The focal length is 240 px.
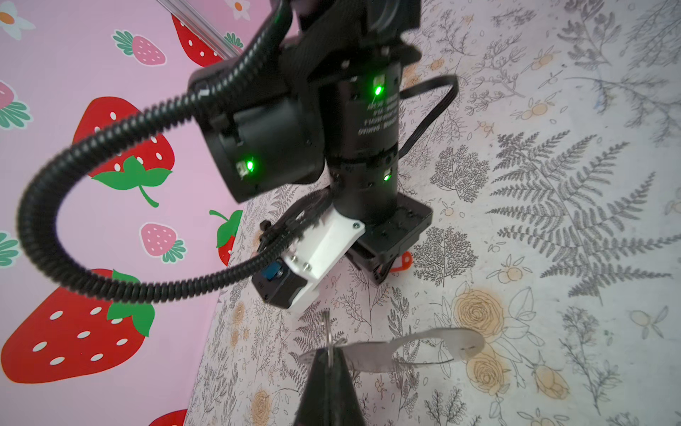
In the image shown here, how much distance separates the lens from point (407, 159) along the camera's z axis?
12.66 inches

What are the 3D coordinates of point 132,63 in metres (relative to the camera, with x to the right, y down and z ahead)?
(-0.453, -0.345, 0.546)

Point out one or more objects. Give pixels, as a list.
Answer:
- mauve strap keyring [435,345]

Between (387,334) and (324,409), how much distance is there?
0.690 ft

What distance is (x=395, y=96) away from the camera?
0.14m

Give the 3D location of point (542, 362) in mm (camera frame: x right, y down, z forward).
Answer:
(154, 94, 172)

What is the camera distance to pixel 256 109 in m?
0.12

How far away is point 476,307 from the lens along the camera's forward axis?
210 mm

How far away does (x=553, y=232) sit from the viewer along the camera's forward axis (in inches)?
7.60

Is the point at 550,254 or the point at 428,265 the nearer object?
the point at 550,254

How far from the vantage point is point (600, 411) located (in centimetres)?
14.8

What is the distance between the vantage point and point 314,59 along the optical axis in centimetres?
11.8

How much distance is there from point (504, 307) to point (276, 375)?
299 millimetres

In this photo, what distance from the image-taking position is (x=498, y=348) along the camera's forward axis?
0.19m

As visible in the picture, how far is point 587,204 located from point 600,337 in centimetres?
9.1

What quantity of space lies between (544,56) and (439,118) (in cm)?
10.7

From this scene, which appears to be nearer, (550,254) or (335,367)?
(335,367)

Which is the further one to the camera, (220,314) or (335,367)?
(220,314)
